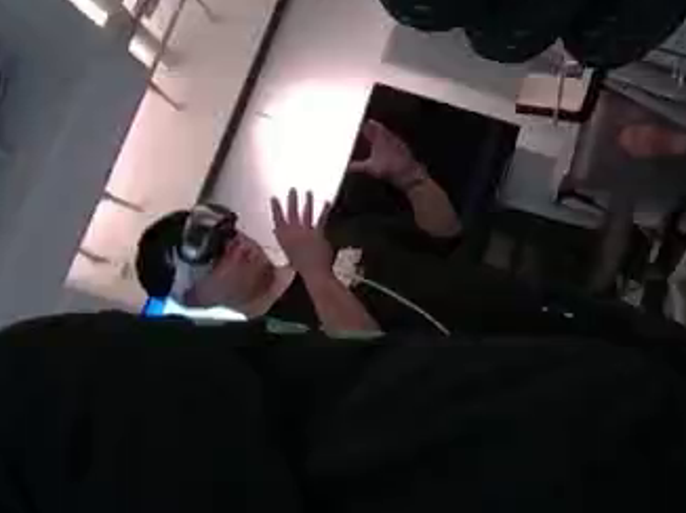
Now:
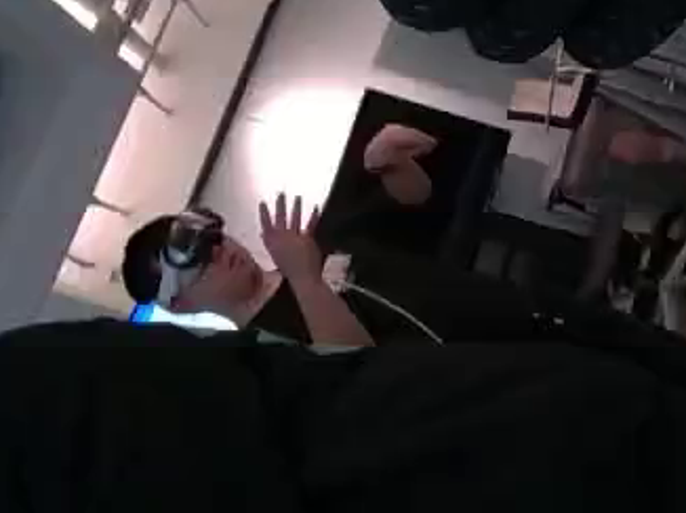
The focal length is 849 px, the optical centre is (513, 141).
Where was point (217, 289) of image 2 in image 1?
[230, 284]
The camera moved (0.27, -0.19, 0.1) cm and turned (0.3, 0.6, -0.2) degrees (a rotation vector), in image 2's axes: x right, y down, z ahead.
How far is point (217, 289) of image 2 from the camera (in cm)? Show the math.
Same point in image 1: (230, 284)
Lens distortion: small
Corrected for the turn = (230, 284) rotated by (-0.3, -0.6, 0.2) degrees = (219, 288)
Shift in x = 219 - 217 = 2 px, too small to triangulate
Estimated depth ≈ 118.9 cm
